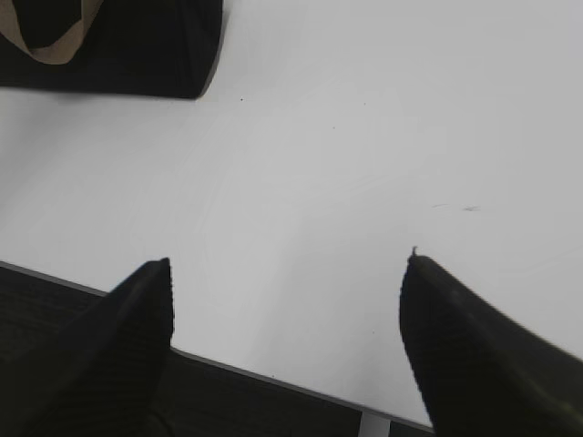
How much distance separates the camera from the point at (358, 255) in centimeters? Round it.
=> 36
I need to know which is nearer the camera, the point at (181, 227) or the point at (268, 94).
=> point at (181, 227)
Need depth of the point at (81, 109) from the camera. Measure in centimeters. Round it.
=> 43
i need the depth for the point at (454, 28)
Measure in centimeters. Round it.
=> 51
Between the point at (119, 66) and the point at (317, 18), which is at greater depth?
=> point at (317, 18)
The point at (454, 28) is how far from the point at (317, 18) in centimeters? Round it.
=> 15
